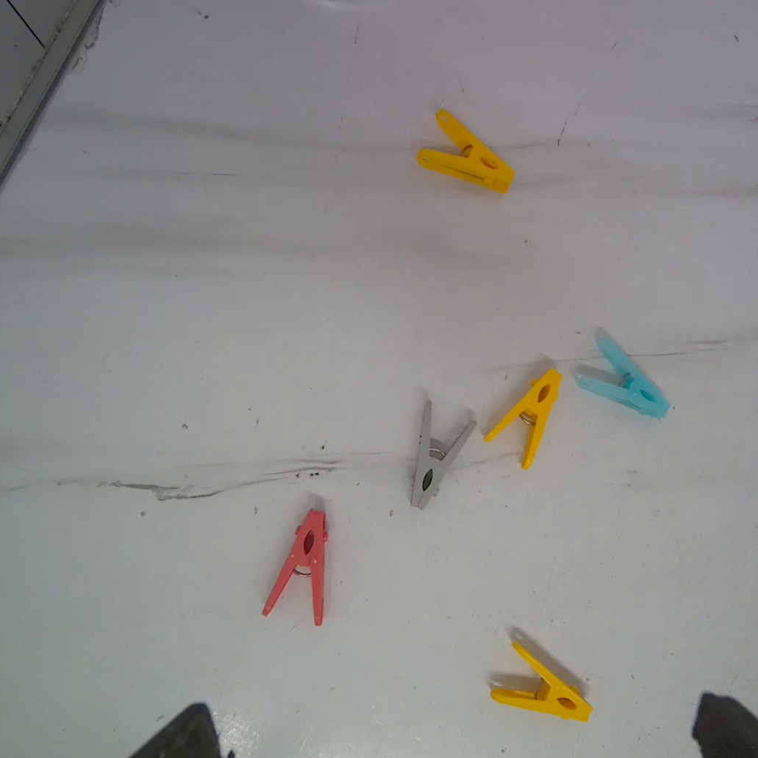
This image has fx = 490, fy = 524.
Operator: To move the small yellow clothespin @ (557, 699) toward the frame edge it is already nearest, should the wrist yaw right or left?
Robot: left
Operator: If the small yellow clothespin @ (557, 699) stays put and the red pin @ (308, 550) is nudged so they touch, which way is the red pin @ (308, 550) nudged, left or right, as the camera sees it?
Robot: right
Operator: Which object has less sideways clearance from the picture's left border, the grey pin @ (434, 455) or the red pin @ (308, 550)?
Robot: the red pin
